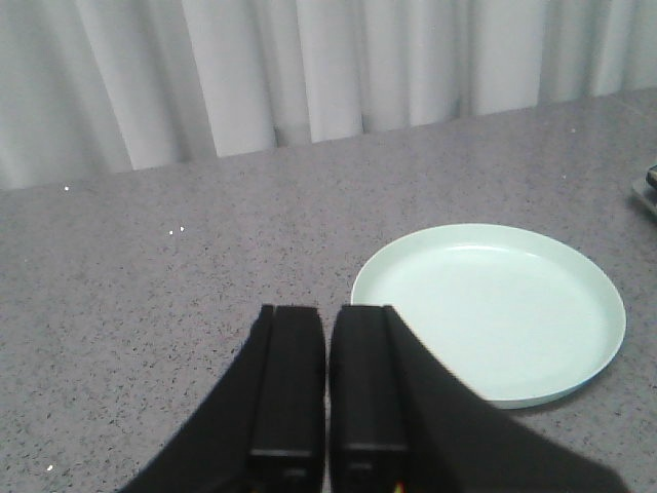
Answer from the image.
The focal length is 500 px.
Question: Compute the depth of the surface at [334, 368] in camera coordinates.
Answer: ~3.8 inches.

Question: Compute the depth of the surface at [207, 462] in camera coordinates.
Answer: ~2.6 inches.

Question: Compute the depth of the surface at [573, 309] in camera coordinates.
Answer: ~14.2 inches.

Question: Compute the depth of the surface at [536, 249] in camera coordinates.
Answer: ~16.1 inches.

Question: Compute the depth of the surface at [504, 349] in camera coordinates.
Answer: ~13.4 inches.

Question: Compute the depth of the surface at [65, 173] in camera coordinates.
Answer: ~27.6 inches.

